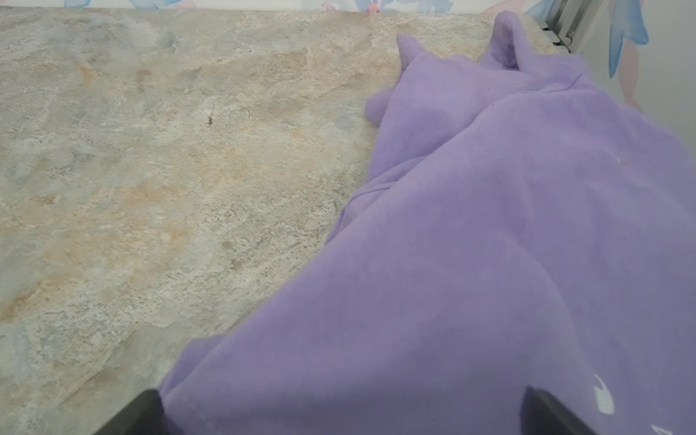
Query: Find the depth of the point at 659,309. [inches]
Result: roughly 6.9 in
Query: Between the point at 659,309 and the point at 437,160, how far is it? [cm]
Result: roughly 12.3 cm
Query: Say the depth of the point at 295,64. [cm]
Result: roughly 30.9 cm
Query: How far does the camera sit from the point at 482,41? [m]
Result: roughly 0.351 m
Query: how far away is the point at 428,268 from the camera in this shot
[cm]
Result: roughly 13.7 cm
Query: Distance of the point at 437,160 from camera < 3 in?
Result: nope
